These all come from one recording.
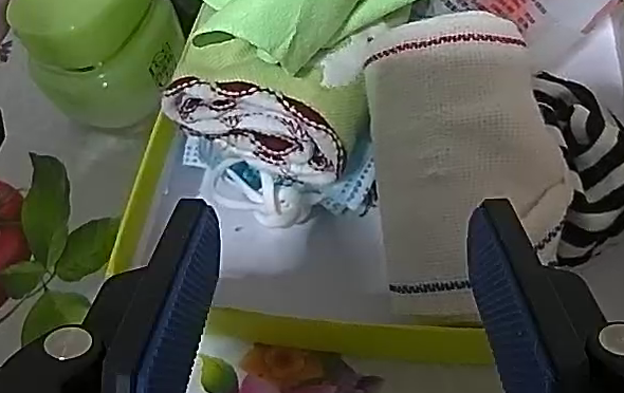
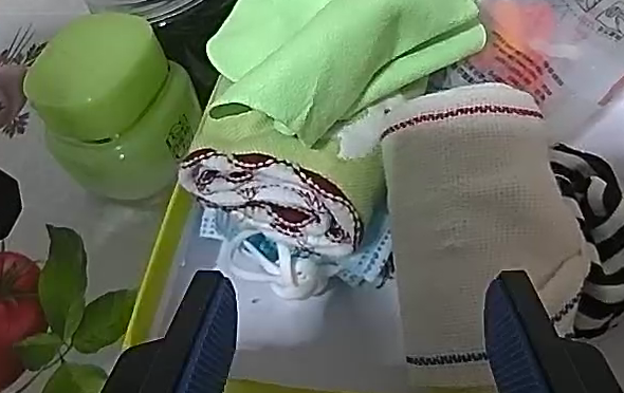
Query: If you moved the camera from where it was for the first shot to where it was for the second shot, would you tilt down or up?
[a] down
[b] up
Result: [b]
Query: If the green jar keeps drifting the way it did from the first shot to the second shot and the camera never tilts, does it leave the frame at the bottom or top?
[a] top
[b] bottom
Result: [b]
